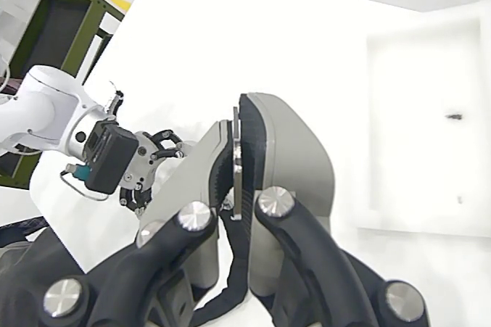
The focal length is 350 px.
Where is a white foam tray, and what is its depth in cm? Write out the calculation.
Position in the image: (436, 172)
Edges: (443, 9), (443, 234)
Size in pixels = 234 − 9 = 225 px
True size ≈ 25.2 cm
Depth = focal length × true size / size in pixels = 350 × 25.2 / 225 = 39.2 cm
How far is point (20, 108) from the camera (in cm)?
41.9
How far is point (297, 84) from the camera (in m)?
0.507
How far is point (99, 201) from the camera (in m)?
0.627
